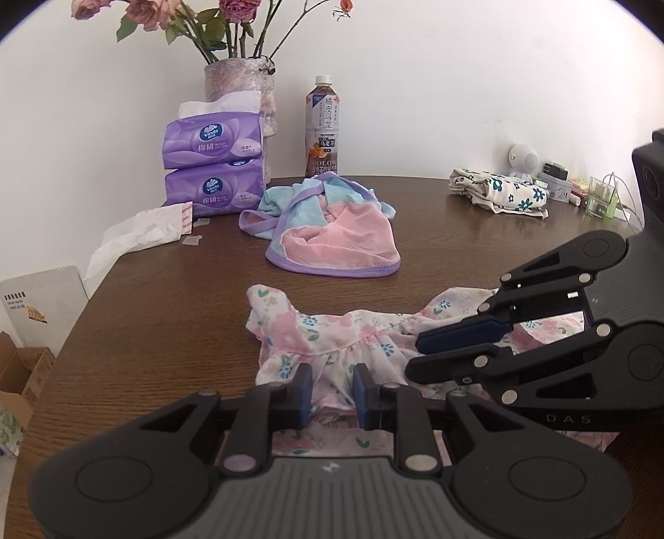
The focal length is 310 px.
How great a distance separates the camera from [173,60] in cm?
41.1

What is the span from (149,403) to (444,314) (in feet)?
0.669

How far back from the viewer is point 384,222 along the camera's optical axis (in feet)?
1.050

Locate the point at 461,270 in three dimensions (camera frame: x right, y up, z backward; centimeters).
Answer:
(13.1, 3.0, -29.3)

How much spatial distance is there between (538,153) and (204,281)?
91.1 centimetres

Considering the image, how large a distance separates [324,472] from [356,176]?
0.630 m

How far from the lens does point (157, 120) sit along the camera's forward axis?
0.476 metres

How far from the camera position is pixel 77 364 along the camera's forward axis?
0.168 meters

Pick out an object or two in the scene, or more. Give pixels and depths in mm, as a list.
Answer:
- folded floral cloth (498, 193): 452 mm
- flower vase (239, 76): 380 mm
- tea bottle (323, 128): 504 mm

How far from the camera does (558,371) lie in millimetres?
105

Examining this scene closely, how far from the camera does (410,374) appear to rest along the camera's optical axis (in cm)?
16.6

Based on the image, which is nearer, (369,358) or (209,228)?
(369,358)

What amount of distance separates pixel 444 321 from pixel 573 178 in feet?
3.210

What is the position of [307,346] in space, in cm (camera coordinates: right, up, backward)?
(-1.4, -2.6, -17.1)

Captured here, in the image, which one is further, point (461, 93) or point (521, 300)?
point (461, 93)

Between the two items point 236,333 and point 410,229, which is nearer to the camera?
point 236,333

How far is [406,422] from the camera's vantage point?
80 millimetres

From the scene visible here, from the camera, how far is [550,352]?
10.7cm
